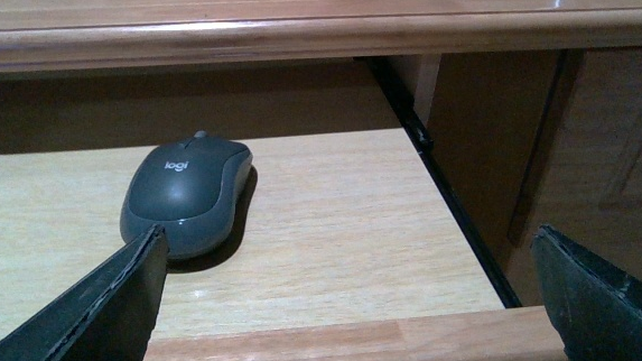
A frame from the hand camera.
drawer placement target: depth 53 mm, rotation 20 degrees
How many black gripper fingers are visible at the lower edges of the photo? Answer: Two
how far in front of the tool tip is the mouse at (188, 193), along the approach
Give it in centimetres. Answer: around 8.8 centimeters
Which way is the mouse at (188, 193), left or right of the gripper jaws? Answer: left
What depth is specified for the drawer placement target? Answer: 53 mm
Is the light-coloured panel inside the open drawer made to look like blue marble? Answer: No, it has a pale wood-grain look.
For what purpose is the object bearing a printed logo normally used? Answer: Controlling a computer's pointer
